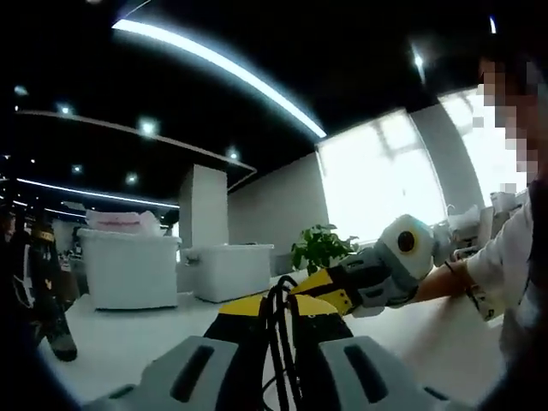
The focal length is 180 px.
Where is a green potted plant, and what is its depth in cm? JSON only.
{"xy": [321, 246], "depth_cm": 96.5}
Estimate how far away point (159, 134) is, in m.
2.114
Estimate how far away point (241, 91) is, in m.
2.010
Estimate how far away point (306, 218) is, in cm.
307.1
